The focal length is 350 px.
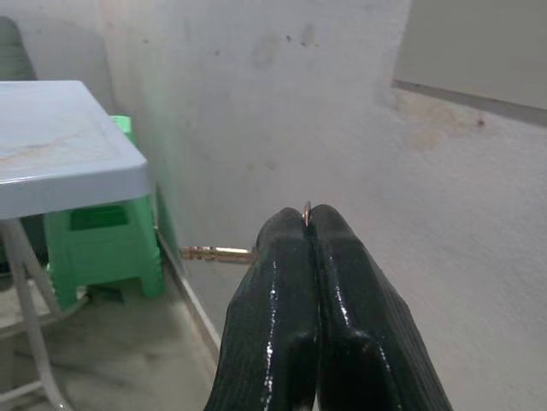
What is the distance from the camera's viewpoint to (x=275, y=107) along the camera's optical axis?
1.624 feet

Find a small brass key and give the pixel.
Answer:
[214,252]

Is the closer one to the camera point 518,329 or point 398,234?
point 518,329

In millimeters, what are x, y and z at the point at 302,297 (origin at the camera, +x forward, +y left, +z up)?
(62, -5, -17)

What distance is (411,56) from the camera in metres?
0.293

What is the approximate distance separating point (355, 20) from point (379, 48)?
4.5 centimetres

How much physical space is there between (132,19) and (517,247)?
1.207m

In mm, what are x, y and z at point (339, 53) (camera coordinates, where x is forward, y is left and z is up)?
(368, -71, 157)

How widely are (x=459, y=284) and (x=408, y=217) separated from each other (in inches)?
2.84

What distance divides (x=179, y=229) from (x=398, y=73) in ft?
2.939

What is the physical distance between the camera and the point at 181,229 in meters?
1.049

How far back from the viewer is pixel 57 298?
1058 mm

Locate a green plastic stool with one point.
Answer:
(102, 239)

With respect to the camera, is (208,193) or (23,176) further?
(208,193)

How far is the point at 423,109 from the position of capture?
0.294 meters

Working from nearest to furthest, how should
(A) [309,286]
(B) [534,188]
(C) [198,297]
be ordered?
1. (A) [309,286]
2. (B) [534,188]
3. (C) [198,297]

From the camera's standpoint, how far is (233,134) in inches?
24.99

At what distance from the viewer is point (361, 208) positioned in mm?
379

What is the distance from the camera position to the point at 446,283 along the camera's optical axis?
306 mm
